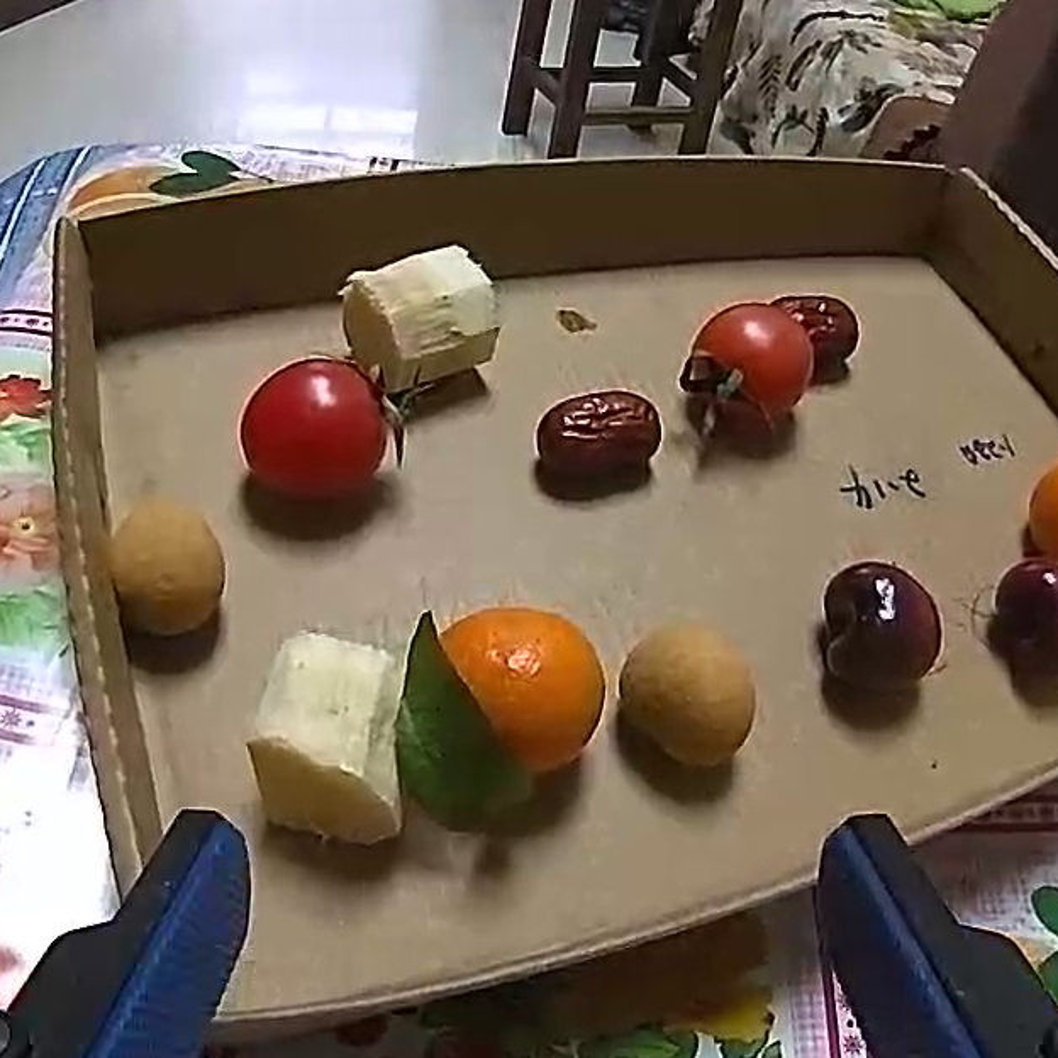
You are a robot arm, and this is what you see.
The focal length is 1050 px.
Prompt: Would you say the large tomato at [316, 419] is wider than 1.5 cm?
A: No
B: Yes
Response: B

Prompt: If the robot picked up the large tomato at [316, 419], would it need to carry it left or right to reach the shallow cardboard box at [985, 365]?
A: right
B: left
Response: A

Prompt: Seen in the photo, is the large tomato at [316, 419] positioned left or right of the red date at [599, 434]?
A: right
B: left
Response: B

